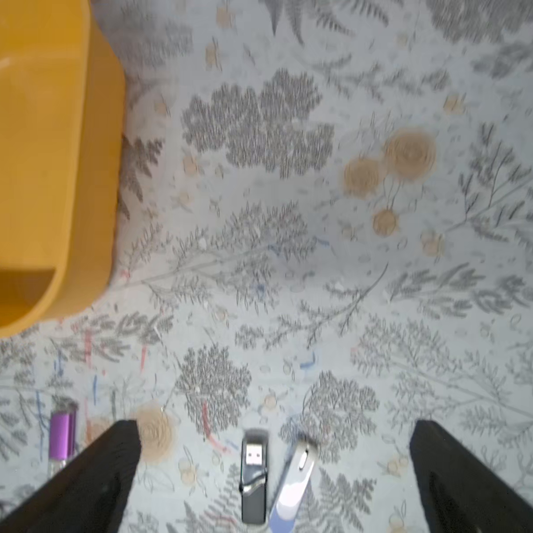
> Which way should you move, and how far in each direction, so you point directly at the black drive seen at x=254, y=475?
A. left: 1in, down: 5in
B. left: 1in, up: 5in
A
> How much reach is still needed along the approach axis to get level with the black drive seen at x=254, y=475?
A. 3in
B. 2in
A
